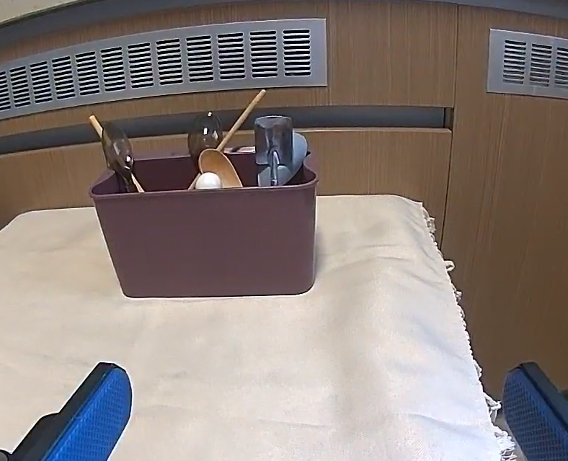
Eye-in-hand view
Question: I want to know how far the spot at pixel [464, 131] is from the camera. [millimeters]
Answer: 497

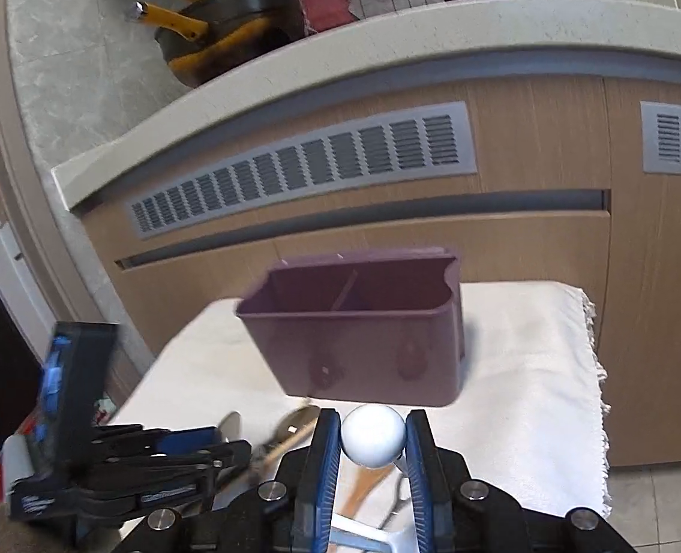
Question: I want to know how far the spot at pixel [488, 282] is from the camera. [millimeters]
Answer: 432

